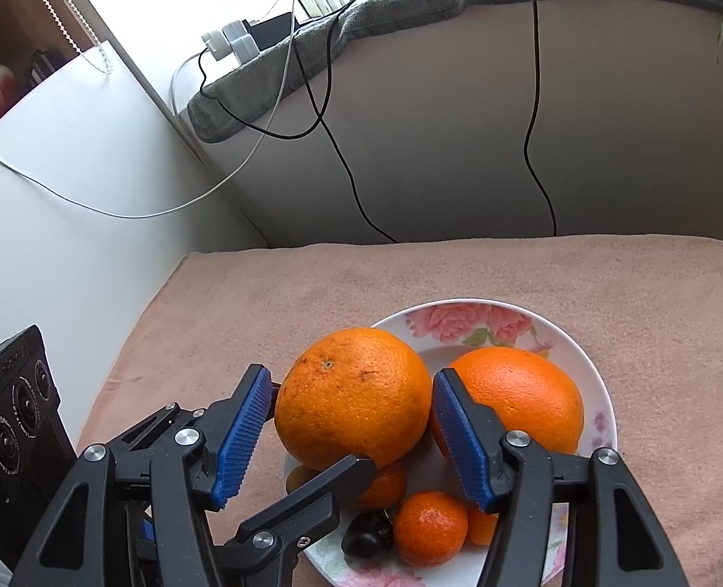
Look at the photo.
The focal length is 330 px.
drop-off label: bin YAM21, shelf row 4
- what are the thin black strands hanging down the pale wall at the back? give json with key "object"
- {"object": "cables"}
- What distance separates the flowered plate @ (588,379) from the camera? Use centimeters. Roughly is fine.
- 13 centimeters, roughly.
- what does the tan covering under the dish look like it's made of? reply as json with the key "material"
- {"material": "fabric"}
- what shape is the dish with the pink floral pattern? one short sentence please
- it's round.
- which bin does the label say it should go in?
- bin YAM21
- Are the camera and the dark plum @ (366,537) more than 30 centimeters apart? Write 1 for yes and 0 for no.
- 0
